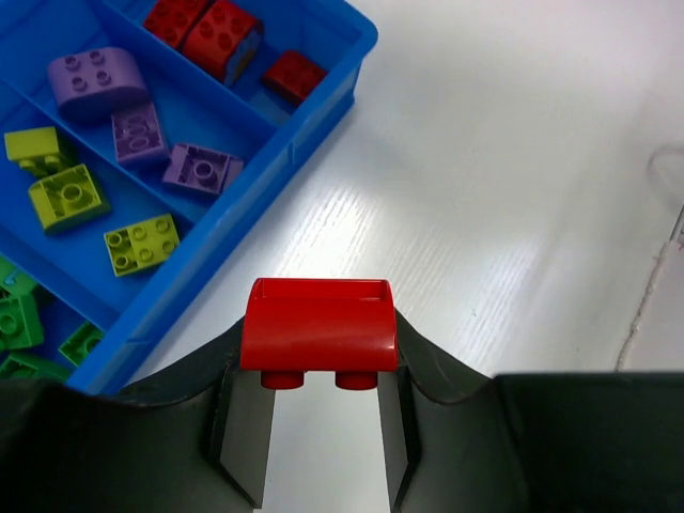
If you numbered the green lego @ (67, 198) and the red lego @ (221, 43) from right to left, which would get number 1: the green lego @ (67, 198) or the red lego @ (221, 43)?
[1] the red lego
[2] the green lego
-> 1
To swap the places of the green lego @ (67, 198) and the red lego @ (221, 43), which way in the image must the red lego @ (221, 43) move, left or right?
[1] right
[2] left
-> 2
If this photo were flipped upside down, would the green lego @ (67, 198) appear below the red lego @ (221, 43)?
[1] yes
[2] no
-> 2
